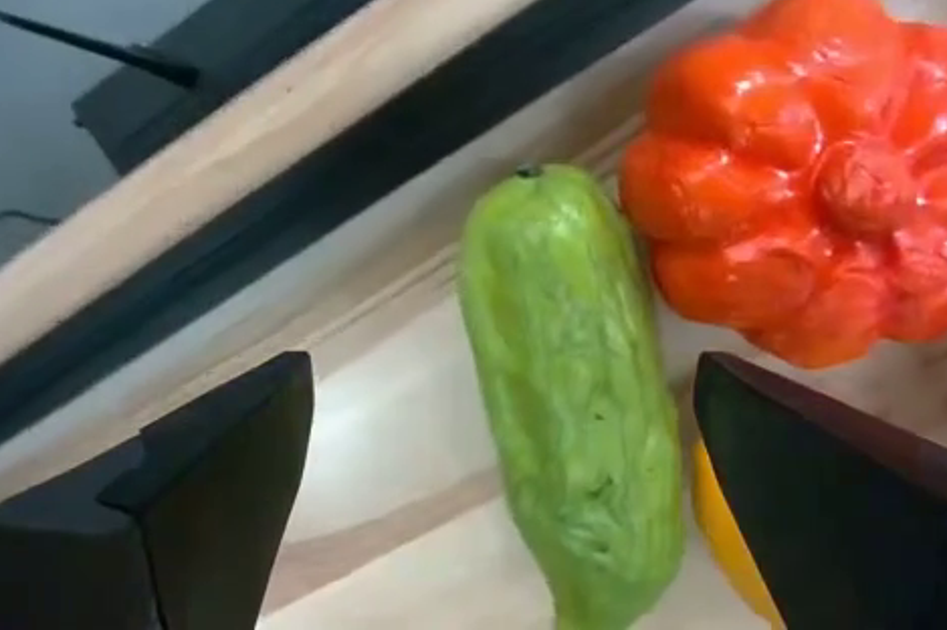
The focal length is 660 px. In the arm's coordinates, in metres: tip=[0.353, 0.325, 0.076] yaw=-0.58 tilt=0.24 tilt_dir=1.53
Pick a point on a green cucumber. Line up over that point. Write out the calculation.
Green cucumber: pixel (558, 313)
Where the gripper would land: (518, 337)
Offset right in the image ≈ 0.008 m
Offset up in the image ≈ 0.005 m
Image right, in the arm's axes = (cos(yaw), sin(yaw)) = (cos(-0.58), sin(-0.58)) = (0.836, -0.548)
Image up, in the arm's axes = (-sin(yaw), cos(yaw)) = (0.548, 0.836)
Move = offset right × image right + offset up × image up = 0.008 × (0.836, -0.548) + 0.005 × (0.548, 0.836) = (0.009, 0.000) m
Target = tip + move = (0.353, 0.325) + (0.009, 0.000) = (0.362, 0.325) m
Distance to move = √(0.009² + 0.000²) = 0.009 m
Already lined up (within 0.02 m)? 0.009 < 0.02, so yes
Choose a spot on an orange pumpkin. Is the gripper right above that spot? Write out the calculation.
Orange pumpkin: pixel (832, 178)
Where the gripper would land: (518, 337)
Offset right in the image ≈ 0.058 m
Offset up in the image ≈ 0.034 m
Image right, in the arm's axes = (cos(yaw), sin(yaw)) = (cos(-0.58), sin(-0.58)) = (0.836, -0.548)
Image up, in the arm's axes = (-sin(yaw), cos(yaw)) = (0.548, 0.836)
Move = offset right × image right + offset up × image up = 0.058 × (0.836, -0.548) + 0.034 × (0.548, 0.836) = (0.067, -0.003) m
Target = tip + move = (0.353, 0.325) + (0.067, -0.003) = (0.420, 0.322) m
Distance to move = √(0.067² + (-0.003)²) = 0.067 m
Lined up (within 0.02 m)? 0.067 ≥ 0.02, so no
